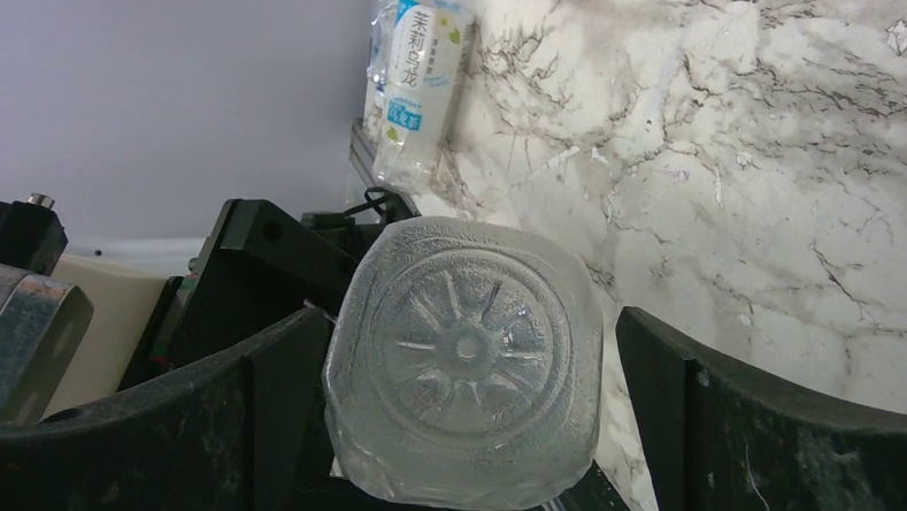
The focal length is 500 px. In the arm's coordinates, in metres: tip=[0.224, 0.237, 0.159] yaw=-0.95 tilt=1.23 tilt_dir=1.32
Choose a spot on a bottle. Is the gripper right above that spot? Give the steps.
Bottle: at (461, 374)
Going straight down, the gripper lands at: (764, 283)
Offset right in the image ~ 0.031 m, ignoring height (the point only appears left of the landing spot because of the viewpoint)
Offset up in the image ~ -0.006 m
Image right, in the arm's axes = (cos(yaw), sin(yaw)) = (cos(-0.95), sin(-0.95)) = (0.582, -0.813)
Image up, in the arm's axes = (-sin(yaw), cos(yaw)) = (0.813, 0.582)
Move = offset right * image right + offset up * image up = 0.031 * (0.582, -0.813) + (-0.006) * (0.813, 0.582) = (0.013, -0.029) m
Target = tip + move = (0.224, 0.237) + (0.013, -0.029) = (0.237, 0.208) m
Length of the move = sqrt(0.013**2 + (-0.029)**2) = 0.032 m
Lined up (within 0.02 m)? 0.032 >= 0.02, so no
